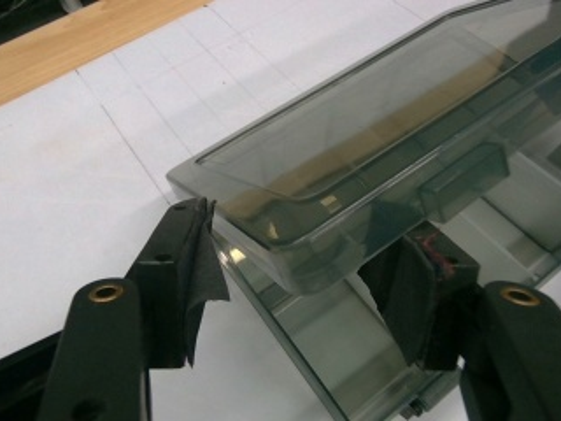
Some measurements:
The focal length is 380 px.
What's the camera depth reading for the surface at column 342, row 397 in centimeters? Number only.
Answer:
17.9
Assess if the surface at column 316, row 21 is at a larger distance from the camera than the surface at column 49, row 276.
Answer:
yes
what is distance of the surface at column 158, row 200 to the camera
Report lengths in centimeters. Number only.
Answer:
23.0
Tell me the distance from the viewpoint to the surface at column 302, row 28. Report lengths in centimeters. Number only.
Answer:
30.5
